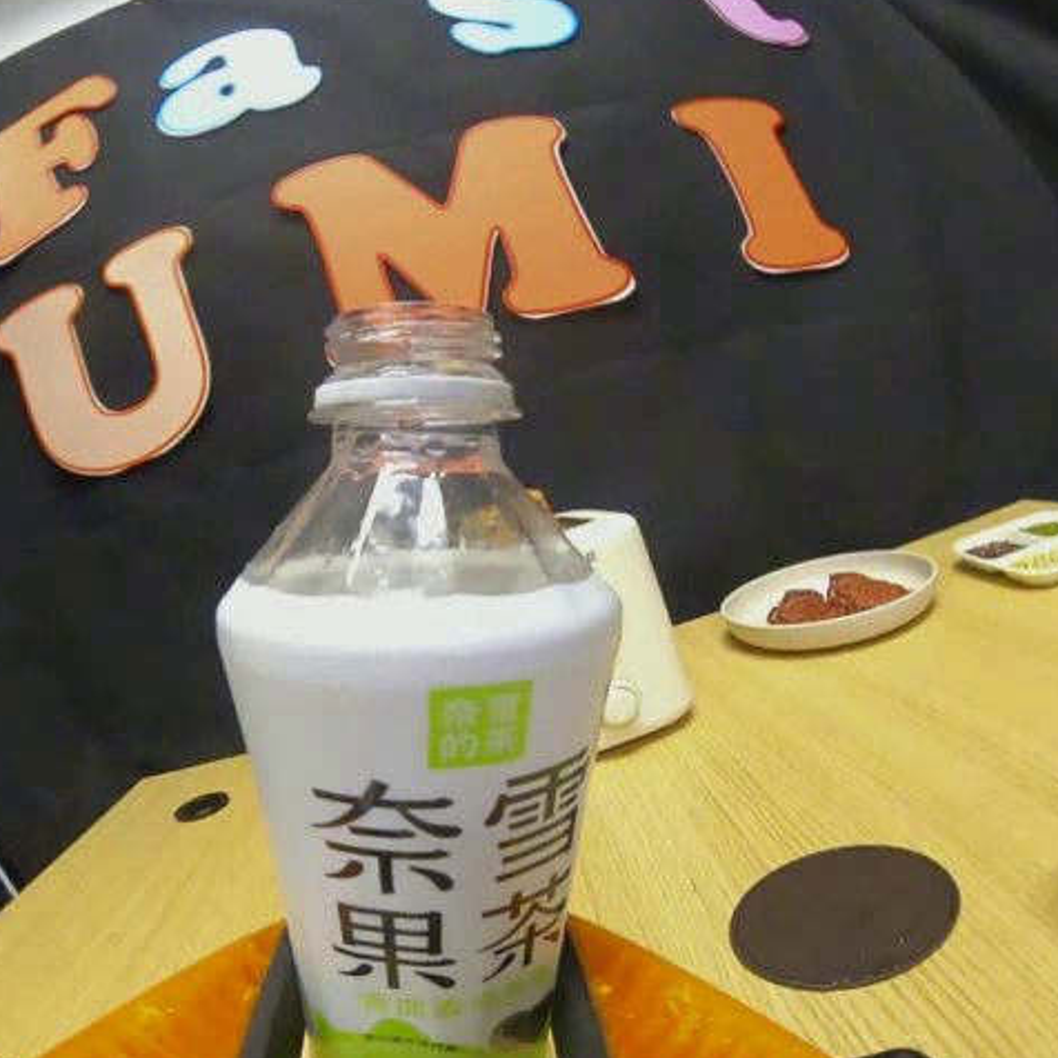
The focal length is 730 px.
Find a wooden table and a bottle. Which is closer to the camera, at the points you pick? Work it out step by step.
Wooden table: pixel (987, 725), depth ~ 30.3 cm
Bottle: pixel (425, 794), depth ~ 8.7 cm
Compare the depths: 8.7 < 30.3
Closer to the camera: bottle
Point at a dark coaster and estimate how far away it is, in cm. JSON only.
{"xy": [847, 914], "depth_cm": 21.7}
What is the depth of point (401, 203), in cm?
61.7
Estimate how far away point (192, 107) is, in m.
0.617
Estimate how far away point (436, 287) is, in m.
0.634
